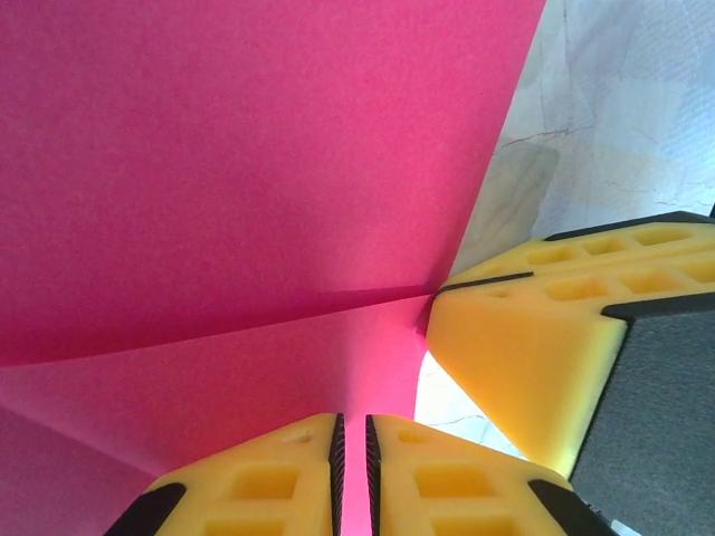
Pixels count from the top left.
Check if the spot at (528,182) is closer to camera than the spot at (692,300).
nope
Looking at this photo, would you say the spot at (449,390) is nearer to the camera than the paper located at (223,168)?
nope
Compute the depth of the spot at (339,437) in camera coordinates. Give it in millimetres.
I'd say 80mm.
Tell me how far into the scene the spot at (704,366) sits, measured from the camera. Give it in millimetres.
I'd estimate 68mm.
